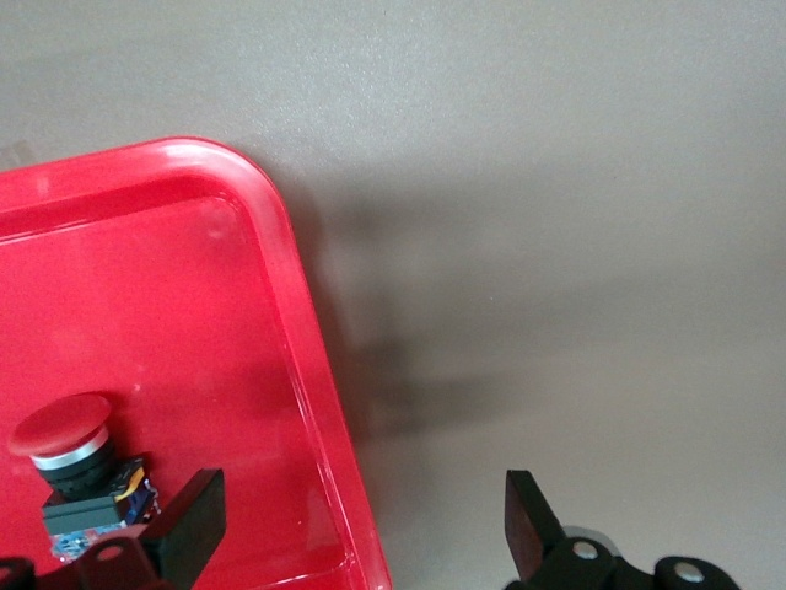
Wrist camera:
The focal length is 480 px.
### Which side of the red tray @ (154, 291) would you tap to send it toward the middle of the picture, left or right?
Left

### Panning which way, right or left, would bring the red-capped button @ (55, 429) through the centre of the view before it exits?
Left

